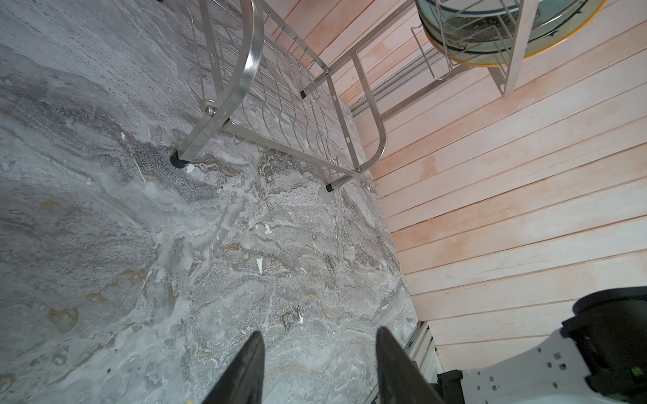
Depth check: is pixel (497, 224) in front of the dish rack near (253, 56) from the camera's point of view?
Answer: no
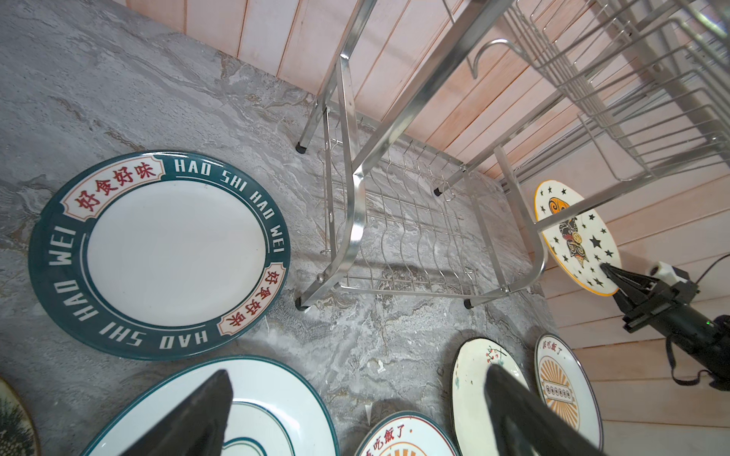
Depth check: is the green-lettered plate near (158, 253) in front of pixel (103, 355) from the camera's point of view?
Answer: no
